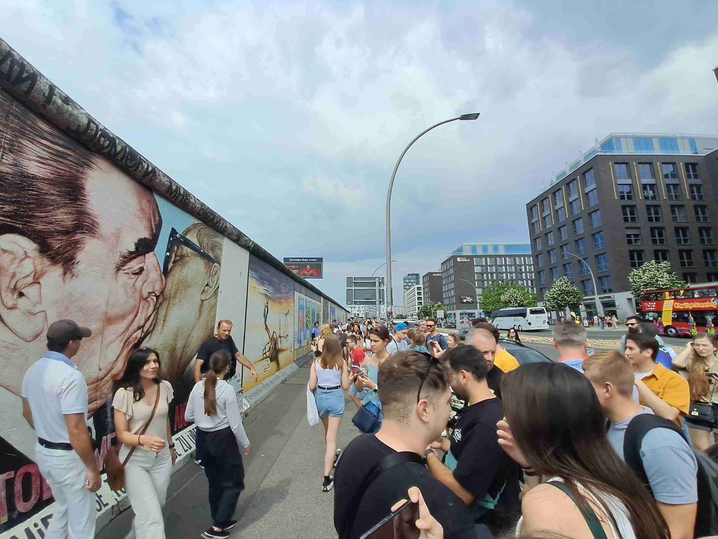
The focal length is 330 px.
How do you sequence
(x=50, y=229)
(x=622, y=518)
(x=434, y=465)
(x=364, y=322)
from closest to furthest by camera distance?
1. (x=622, y=518)
2. (x=434, y=465)
3. (x=50, y=229)
4. (x=364, y=322)

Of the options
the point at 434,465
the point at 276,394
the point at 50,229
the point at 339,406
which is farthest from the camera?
the point at 276,394

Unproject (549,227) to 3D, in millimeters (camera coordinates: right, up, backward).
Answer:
(34692, 7599, -59406)

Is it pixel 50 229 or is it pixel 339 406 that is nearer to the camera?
pixel 50 229

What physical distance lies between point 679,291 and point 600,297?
28127 millimetres

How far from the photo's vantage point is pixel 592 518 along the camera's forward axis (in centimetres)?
101

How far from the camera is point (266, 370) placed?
919 cm

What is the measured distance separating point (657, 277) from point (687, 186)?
22241 millimetres

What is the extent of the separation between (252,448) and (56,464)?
3.23m

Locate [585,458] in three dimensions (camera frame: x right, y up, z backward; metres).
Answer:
(0.84, -0.70, -1.20)

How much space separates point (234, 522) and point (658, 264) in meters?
51.8

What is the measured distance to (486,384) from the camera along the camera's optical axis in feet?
7.11

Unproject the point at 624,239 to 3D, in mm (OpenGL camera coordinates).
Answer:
(36688, 4136, -44969)

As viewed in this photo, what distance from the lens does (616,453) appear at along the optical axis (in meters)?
1.20

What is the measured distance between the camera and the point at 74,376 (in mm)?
2125

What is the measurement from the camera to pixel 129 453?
8.05ft

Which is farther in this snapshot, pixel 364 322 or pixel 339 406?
pixel 364 322

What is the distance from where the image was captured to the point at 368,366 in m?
4.39

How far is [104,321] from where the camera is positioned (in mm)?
3426

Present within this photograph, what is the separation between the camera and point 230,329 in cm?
501

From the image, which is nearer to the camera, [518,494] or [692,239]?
[518,494]

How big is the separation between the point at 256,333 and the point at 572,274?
5842 cm

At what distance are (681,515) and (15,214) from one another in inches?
180
